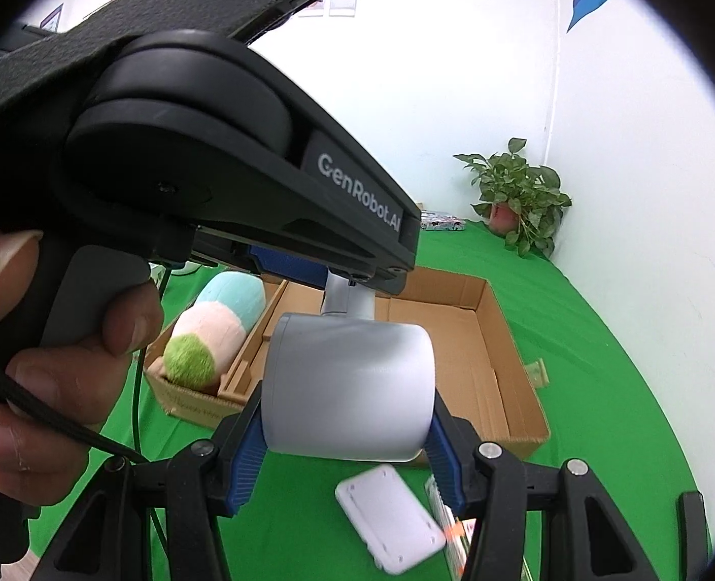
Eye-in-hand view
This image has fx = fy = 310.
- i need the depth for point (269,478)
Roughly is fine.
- 25 centimeters
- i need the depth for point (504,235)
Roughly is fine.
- 97 centimeters
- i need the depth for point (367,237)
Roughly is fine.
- 7 centimeters
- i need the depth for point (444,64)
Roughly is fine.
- 85 centimeters
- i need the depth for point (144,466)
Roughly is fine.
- 6 centimeters
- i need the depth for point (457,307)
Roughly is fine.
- 52 centimeters
